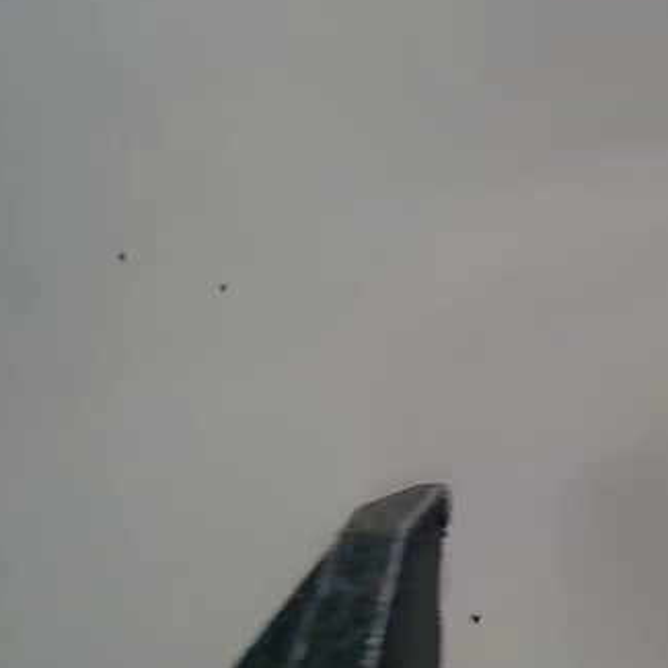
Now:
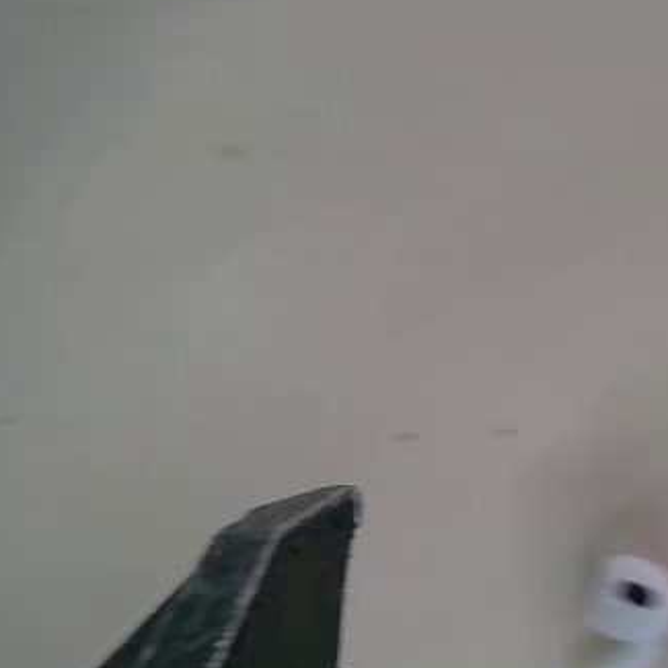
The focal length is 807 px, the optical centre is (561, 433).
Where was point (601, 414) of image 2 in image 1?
[348, 329]
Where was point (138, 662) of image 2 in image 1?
on the gripper
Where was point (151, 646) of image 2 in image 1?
on the gripper
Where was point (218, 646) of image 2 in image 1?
on the gripper
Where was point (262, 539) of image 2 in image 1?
on the gripper
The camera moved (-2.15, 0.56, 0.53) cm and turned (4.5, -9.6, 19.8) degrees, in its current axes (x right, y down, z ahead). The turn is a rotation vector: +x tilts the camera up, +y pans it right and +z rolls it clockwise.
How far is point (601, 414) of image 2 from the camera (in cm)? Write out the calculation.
Match in image 1: (348, 329)
Lens distortion: small
Corrected for the turn = (348, 329) rotated by (-4.5, 9.6, -19.8) degrees = (475, 447)
Parallax in x = 475 − 601 = -126 px
Pixels from centre = 475 − 561 = -86 px
Depth = (focal length × move right − pixels from centre × move ahead) ÷ parallax = (807 × (-2.15) − (-86) × 0.53) ÷ (-126) = (-1735.05 − (-45.58)) ÷ (-126) = -1689.47 ÷ (-126) = 13.4 cm
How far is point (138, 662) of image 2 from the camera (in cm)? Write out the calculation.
Match in image 1: it moves with the camera, so can't triangulate
Depth ≈ 6.3 cm
